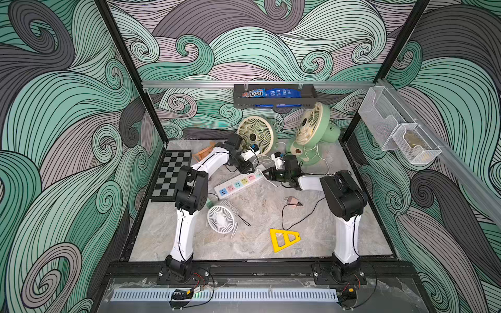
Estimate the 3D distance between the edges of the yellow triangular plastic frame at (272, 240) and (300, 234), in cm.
12.8
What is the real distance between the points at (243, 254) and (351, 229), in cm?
44.0
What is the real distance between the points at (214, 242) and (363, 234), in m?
0.667
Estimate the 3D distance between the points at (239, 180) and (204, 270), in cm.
42.6
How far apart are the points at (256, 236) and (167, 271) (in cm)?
37.1
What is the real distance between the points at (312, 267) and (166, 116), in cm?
108.7
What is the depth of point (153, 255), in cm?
79.6
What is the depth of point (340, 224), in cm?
58.7
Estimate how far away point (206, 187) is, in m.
0.586
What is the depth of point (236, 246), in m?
0.818
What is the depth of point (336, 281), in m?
0.719
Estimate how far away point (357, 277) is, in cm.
73.4
